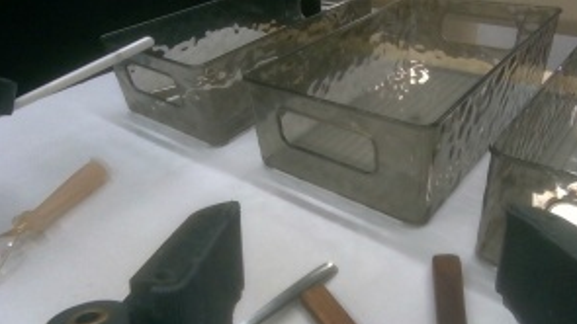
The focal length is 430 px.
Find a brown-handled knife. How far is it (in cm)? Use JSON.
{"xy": [452, 323], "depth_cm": 21.3}
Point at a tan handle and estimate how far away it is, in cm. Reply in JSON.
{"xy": [88, 176], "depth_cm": 34.0}
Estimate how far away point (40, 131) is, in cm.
43.2
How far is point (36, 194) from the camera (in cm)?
34.5
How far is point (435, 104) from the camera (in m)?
0.417
